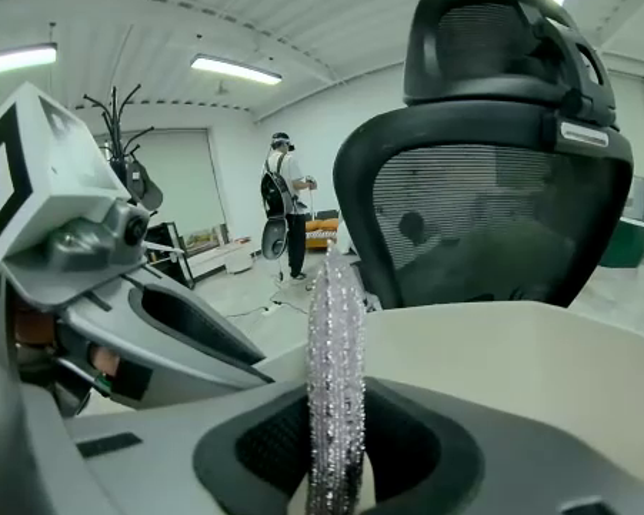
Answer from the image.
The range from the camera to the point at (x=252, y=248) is 388 centimeters.
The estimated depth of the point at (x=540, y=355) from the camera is 10 centimeters.
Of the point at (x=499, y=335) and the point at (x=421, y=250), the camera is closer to the point at (x=499, y=335).
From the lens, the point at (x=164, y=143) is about 295 centimeters away.
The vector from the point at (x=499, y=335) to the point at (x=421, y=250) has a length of 15 centimeters.
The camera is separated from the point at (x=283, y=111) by 365 centimeters.
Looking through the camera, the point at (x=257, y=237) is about 428 centimeters away.
